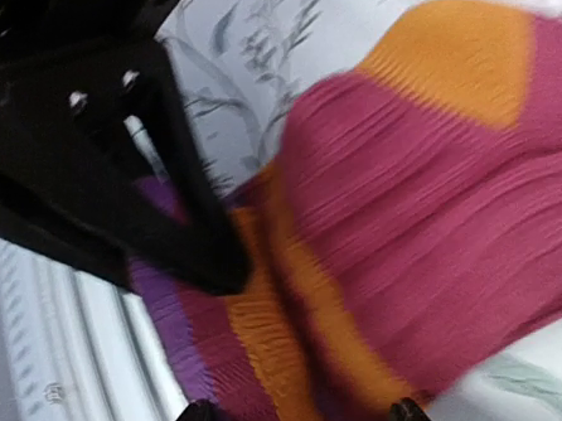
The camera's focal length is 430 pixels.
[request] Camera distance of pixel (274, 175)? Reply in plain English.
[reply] The estimated depth of pixel (274, 175) from the camera is 5.3 in.
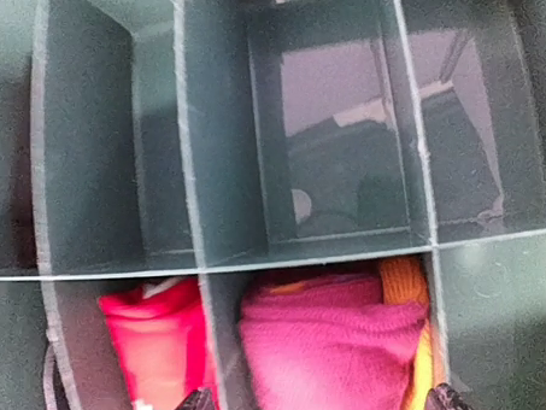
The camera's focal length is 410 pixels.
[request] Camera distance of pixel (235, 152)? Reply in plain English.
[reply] The estimated depth of pixel (235, 152) from the camera is 5.9 in.
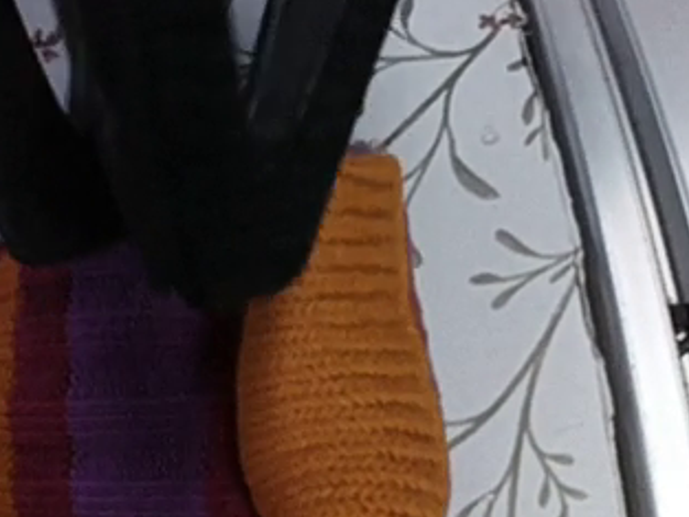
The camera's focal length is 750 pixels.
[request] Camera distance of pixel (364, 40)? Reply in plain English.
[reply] The estimated depth of pixel (364, 40) from the camera is 2.7 in.
